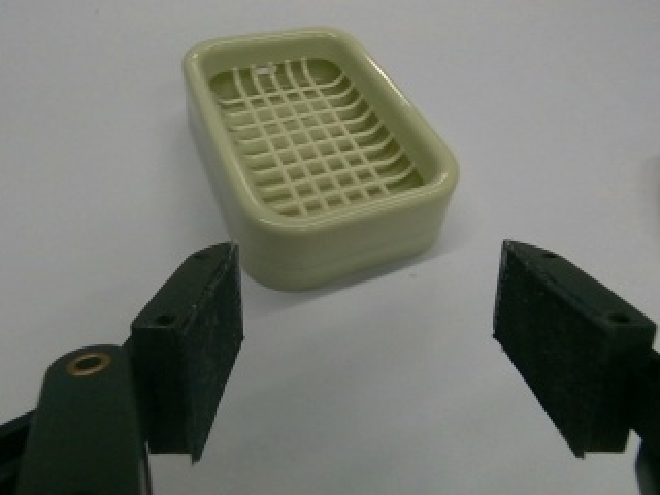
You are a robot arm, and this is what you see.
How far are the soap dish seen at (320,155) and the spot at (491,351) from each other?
0.10 m
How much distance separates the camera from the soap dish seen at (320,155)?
0.19 m
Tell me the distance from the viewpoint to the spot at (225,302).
0.09 m
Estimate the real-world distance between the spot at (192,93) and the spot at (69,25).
0.14 m
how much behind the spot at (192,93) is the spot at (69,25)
0.08 m
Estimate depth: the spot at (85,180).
0.19 m
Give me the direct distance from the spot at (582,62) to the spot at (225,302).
0.30 m
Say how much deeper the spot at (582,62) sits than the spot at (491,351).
0.13 m
